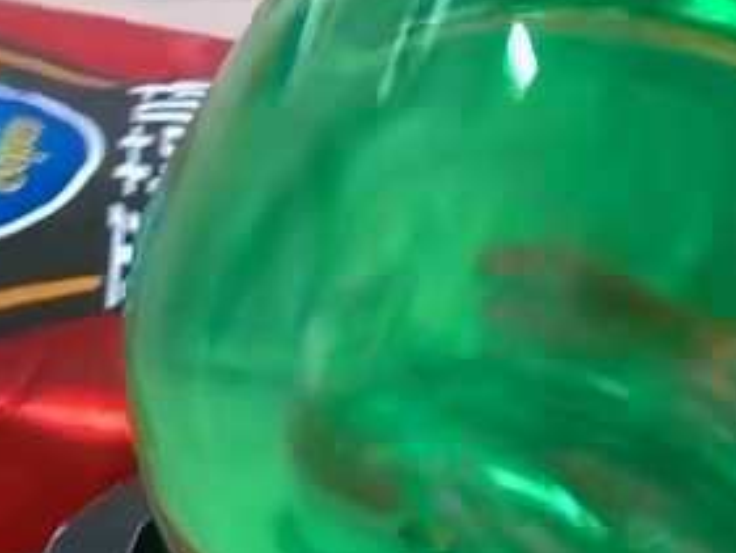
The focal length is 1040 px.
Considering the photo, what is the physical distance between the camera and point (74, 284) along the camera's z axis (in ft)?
0.49

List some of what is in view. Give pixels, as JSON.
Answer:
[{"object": "green bottle", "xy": [632, 378]}]

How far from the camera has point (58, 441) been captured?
0.425 ft

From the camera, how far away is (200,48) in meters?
0.20

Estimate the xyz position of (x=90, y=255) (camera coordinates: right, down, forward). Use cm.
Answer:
(-4.0, -0.3, 15.3)

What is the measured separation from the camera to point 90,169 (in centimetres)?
16.7

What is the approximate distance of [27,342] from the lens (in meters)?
0.14

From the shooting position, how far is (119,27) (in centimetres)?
20.3

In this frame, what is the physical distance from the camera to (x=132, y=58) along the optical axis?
0.641ft

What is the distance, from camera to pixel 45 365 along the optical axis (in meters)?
0.14
